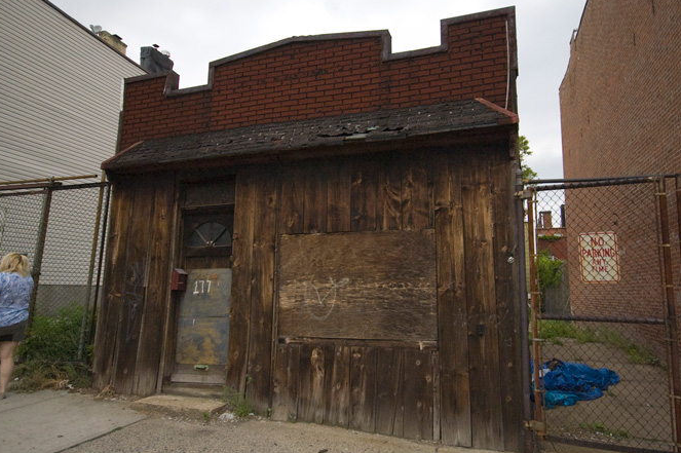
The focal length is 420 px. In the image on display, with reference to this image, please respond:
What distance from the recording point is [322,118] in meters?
5.24

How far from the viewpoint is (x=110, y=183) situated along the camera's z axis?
6.02m

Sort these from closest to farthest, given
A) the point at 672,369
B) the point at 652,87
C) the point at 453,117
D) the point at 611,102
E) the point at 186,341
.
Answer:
the point at 672,369
the point at 453,117
the point at 186,341
the point at 652,87
the point at 611,102

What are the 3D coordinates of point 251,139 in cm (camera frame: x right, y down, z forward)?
(-109, -107, 522)

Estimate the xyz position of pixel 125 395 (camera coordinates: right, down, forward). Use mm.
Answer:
(-2717, 2158, 5426)

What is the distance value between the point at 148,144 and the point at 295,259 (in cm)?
289

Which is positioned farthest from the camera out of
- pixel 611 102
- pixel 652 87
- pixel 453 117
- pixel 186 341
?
pixel 611 102

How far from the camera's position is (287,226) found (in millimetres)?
5000

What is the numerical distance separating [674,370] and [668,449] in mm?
1244

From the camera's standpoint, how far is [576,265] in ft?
41.7

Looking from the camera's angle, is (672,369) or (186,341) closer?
(672,369)

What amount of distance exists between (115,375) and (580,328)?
12.4 m

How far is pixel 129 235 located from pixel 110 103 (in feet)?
32.0

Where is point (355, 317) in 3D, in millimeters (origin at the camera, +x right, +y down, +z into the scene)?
(175, 994, 4499)

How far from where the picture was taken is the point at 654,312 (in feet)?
27.6

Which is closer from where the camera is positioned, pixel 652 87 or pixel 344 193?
pixel 344 193

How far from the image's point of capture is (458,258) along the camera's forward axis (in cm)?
423

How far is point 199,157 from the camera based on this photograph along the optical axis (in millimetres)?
5234

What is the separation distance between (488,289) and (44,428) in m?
4.69

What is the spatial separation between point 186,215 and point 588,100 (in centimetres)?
1403

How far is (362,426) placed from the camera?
4303 mm

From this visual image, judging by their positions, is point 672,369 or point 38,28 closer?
point 672,369

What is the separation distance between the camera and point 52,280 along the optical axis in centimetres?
1111
